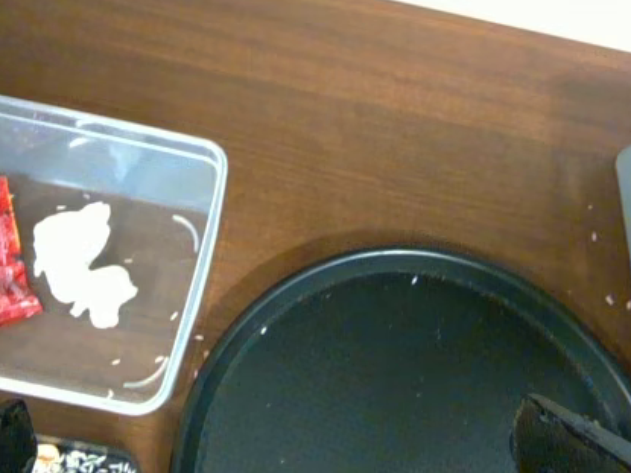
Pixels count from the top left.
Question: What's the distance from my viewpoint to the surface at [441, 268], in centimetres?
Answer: 42.4 centimeters

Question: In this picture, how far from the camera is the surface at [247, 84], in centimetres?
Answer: 48.8 centimeters

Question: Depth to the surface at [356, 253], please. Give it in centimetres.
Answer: 41.1 centimeters

